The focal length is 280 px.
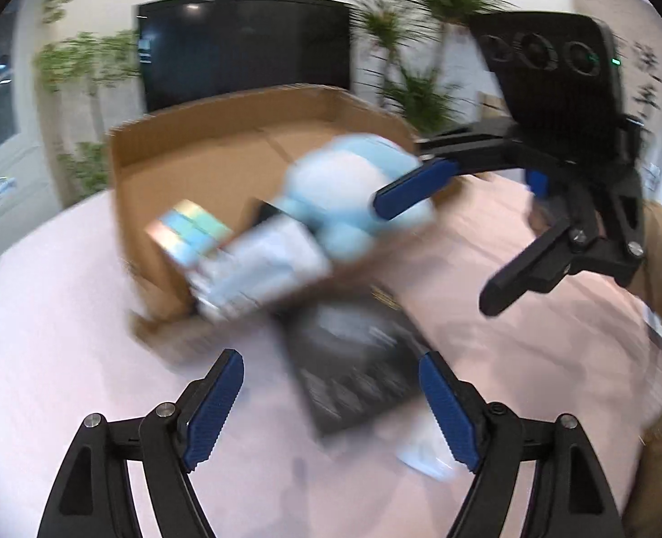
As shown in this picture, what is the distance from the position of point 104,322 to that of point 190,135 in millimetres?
270

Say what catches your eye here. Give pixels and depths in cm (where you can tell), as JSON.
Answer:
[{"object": "white packet", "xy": [263, 264]}, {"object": "pink counter", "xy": [59, 337]}, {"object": "brown cardboard box", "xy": [223, 124], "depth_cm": 34.2}]

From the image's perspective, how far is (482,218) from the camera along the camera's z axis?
1.337ft

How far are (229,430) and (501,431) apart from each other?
166 mm

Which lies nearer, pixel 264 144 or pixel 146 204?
pixel 146 204

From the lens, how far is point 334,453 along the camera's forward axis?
14.9 cm

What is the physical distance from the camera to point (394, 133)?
1.182ft

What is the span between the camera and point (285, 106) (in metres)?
0.379

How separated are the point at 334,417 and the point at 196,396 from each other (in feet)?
0.310

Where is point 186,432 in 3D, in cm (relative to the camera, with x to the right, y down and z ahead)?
(-3.9, 4.4, 5.8)

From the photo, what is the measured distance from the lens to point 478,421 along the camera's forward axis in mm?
62

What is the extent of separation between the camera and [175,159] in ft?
1.051

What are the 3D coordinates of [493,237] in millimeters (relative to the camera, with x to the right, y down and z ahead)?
(242, -48, 363)

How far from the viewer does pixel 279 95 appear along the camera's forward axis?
361mm

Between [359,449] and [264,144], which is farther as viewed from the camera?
[264,144]

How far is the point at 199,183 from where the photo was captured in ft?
0.972

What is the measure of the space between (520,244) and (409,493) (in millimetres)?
375

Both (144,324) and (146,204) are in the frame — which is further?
(146,204)
